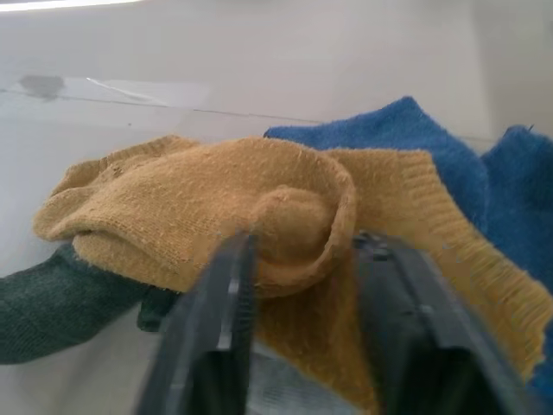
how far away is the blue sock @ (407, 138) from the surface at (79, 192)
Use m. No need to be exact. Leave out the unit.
0.16
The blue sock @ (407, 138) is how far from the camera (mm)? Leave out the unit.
160
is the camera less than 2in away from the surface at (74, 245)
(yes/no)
no
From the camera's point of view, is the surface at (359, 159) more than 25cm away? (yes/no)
no
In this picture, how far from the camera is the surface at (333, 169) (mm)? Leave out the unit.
113
